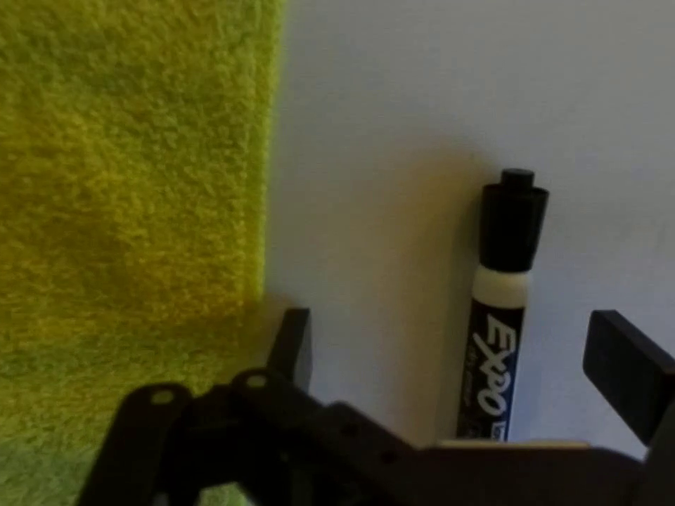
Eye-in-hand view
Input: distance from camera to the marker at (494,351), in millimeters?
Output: 159 millimeters
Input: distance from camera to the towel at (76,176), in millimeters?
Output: 132 millimeters
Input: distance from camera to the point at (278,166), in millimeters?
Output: 143 millimeters
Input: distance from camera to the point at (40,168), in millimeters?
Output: 130 millimeters
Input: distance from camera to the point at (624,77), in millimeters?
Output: 154 millimeters
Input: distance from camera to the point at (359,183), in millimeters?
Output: 149 millimeters
